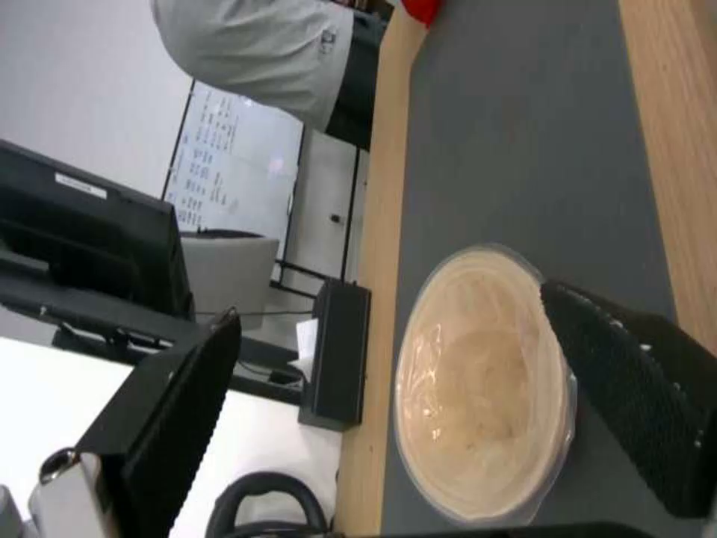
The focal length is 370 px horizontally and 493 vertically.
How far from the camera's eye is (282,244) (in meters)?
2.805

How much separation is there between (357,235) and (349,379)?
2.783 meters

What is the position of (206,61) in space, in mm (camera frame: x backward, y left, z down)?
(-1211, 511, -538)

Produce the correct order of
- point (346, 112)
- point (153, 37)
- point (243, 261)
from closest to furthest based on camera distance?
point (346, 112), point (243, 261), point (153, 37)

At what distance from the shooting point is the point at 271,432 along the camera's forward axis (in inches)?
27.57

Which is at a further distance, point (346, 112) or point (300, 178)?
point (300, 178)

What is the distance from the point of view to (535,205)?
0.329m

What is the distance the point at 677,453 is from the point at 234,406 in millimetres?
708

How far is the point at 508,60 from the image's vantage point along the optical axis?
0.413 metres

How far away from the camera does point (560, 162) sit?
309mm

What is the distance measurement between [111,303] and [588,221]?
86.8cm

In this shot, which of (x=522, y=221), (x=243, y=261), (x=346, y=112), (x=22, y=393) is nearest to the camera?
(x=522, y=221)

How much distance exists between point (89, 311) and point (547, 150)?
86.4 cm

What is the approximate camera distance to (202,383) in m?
0.094

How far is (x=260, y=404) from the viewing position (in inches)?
27.87

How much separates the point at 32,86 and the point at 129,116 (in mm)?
647

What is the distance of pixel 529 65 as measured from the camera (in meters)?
0.375

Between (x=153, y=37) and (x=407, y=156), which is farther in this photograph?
(x=153, y=37)

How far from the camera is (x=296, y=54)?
120.3 cm

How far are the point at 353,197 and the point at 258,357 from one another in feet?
8.954

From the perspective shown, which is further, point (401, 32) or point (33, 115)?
point (33, 115)

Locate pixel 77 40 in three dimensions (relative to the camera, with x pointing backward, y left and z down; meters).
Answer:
(-2.809, 2.210, -1.377)

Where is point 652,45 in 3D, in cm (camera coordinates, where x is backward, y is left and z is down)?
(-24.8, -20.4, -11.9)
